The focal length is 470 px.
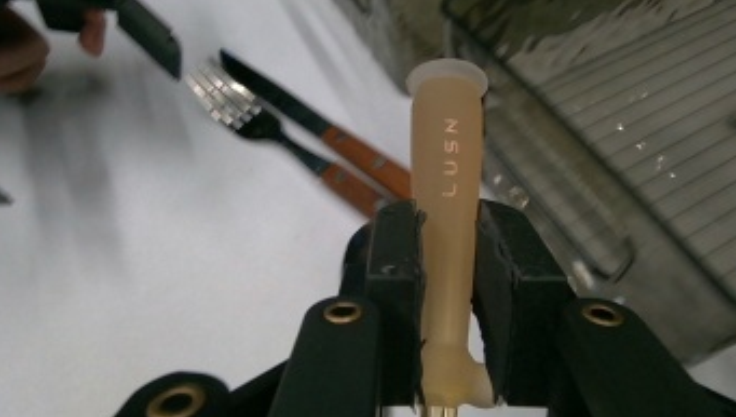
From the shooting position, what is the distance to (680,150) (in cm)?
21.8

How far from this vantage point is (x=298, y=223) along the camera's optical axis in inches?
8.95

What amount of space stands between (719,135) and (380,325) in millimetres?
236

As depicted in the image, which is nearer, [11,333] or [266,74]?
[11,333]

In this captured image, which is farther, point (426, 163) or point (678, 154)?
point (678, 154)

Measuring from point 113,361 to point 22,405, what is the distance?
3.7 cm

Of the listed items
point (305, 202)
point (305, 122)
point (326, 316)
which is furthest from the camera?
point (305, 122)

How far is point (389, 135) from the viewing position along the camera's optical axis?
0.818 ft

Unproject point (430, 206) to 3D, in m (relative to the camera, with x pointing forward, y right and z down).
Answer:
(0.090, 0.012, 0.000)

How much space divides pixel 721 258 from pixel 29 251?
32.2cm

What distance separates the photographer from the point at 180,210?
0.243 metres

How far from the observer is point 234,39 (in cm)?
31.3

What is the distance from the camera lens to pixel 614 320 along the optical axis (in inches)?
2.58

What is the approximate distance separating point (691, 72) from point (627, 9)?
1.95 inches

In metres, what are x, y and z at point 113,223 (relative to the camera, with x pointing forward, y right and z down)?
(0.245, -0.128, 0.008)

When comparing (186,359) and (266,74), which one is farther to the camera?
(266,74)

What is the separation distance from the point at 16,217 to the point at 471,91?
0.263 m

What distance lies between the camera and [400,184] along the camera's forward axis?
218 mm

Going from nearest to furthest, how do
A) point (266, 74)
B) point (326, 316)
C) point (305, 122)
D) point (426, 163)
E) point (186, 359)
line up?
1. point (326, 316)
2. point (426, 163)
3. point (186, 359)
4. point (305, 122)
5. point (266, 74)

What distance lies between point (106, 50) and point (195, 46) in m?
0.063

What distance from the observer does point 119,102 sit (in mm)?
294

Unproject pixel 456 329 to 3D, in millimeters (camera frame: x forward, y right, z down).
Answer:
(82, 16, 21)

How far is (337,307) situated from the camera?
7.0 centimetres
